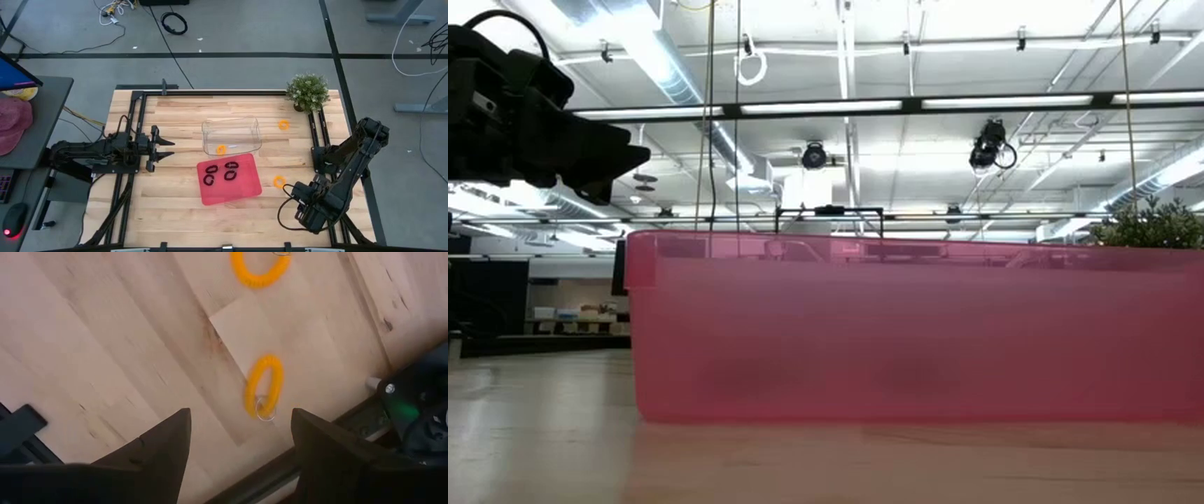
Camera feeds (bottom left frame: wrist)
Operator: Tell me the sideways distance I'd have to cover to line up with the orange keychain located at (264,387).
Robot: 0.03 m to the right.
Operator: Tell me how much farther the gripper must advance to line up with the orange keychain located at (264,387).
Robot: 0.12 m.
